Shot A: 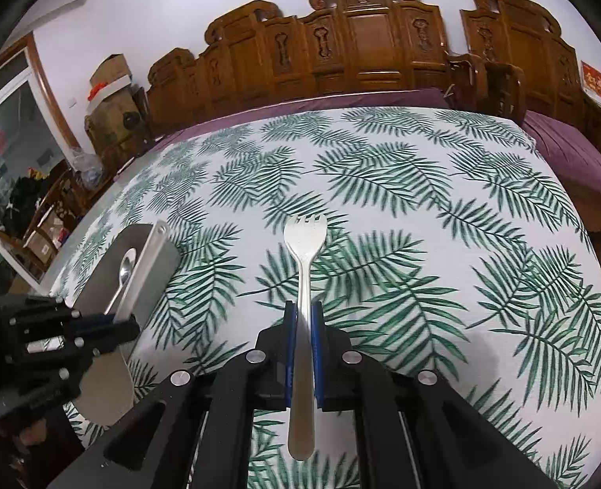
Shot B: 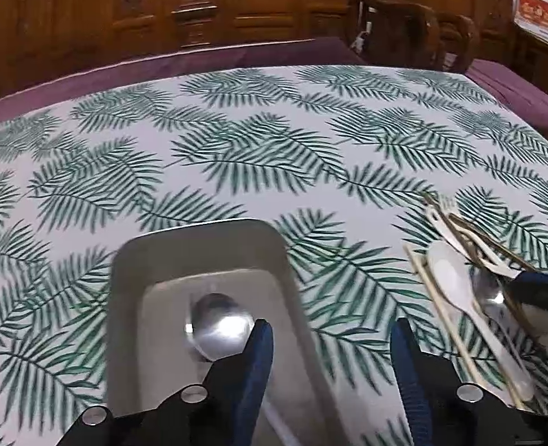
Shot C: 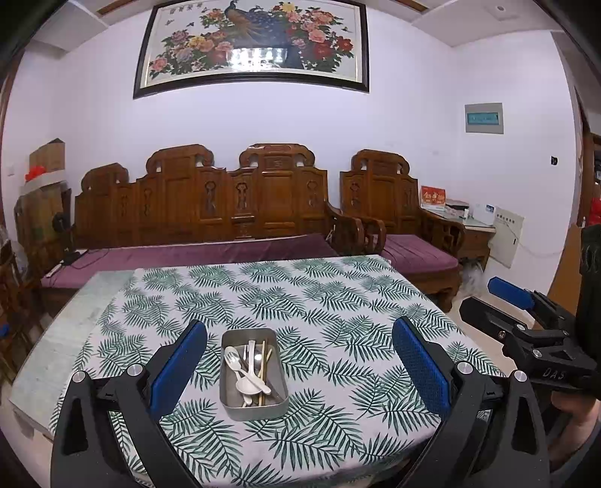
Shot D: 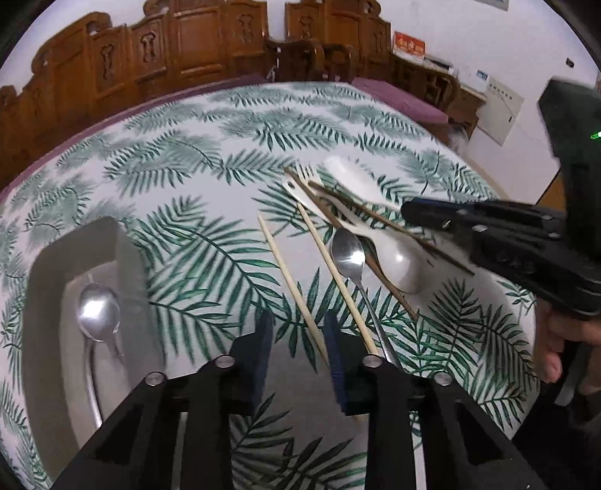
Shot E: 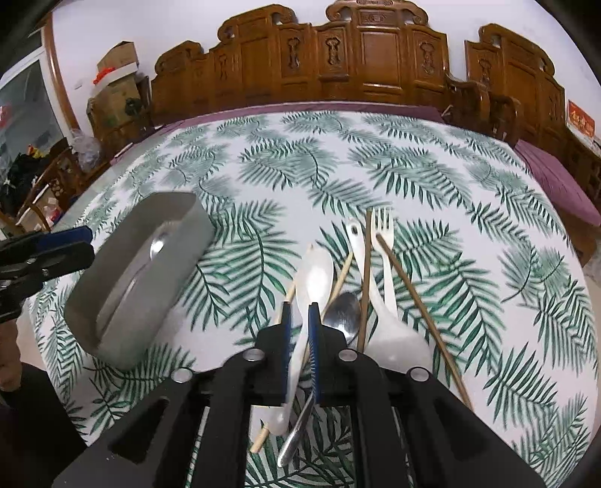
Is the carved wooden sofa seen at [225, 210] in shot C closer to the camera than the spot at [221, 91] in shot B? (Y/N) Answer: N
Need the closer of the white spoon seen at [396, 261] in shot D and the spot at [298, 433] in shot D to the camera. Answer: the spot at [298, 433] in shot D
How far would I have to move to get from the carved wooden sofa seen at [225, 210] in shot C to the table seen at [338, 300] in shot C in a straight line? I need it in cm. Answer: around 109.7 centimetres
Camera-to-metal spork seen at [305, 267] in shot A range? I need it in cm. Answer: around 12.5 centimetres
